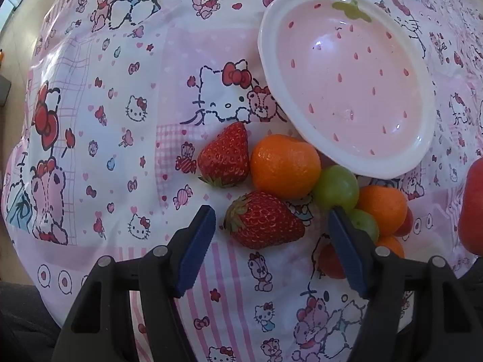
Hey, how wide's the strawberry? 3.6 centimetres
Need depth of the strawberry from the camera. 10.5 centimetres
